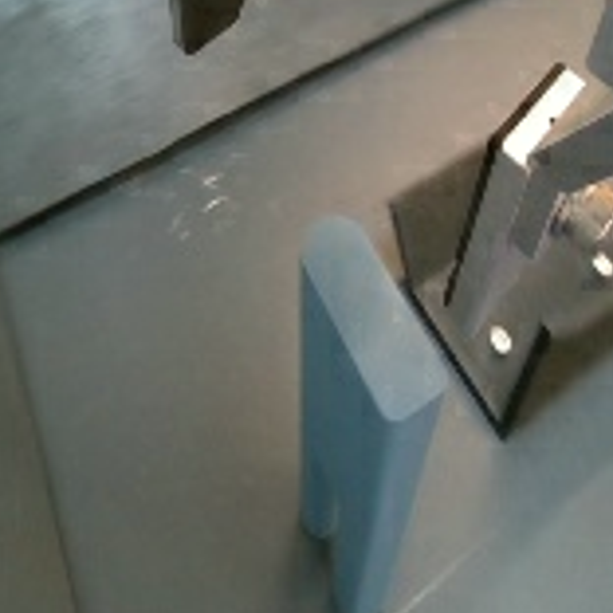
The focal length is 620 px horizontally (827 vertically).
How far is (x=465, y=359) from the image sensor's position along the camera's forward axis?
12.95 inches

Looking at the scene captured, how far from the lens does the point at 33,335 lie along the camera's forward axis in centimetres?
33.9

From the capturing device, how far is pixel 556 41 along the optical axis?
17.87 inches

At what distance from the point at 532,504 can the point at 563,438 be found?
0.112ft

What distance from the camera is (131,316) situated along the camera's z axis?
34.6cm

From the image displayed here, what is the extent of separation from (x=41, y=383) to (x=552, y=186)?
295 millimetres

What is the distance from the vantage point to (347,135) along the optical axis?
0.409 meters

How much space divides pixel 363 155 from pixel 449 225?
0.078m

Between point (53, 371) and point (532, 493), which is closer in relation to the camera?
point (532, 493)

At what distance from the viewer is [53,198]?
369 millimetres

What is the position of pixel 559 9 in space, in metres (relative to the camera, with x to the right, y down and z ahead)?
(0.196, -0.172, 0.470)

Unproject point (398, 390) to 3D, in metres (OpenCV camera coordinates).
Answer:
(0.023, 0.016, 0.157)

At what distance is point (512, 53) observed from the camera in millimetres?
448

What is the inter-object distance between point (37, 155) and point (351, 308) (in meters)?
0.272

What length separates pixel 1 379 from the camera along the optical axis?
1.016 feet

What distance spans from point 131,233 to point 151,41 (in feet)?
0.309

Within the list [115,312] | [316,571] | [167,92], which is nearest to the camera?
[316,571]

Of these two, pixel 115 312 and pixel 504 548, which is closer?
pixel 504 548

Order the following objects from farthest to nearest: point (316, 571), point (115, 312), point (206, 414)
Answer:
point (115, 312) > point (206, 414) > point (316, 571)

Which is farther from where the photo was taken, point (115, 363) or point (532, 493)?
point (115, 363)

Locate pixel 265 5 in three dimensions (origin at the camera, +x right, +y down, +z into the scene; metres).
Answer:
(-0.028, -0.153, 0.407)

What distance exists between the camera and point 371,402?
159mm

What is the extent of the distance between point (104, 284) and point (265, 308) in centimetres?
9.5
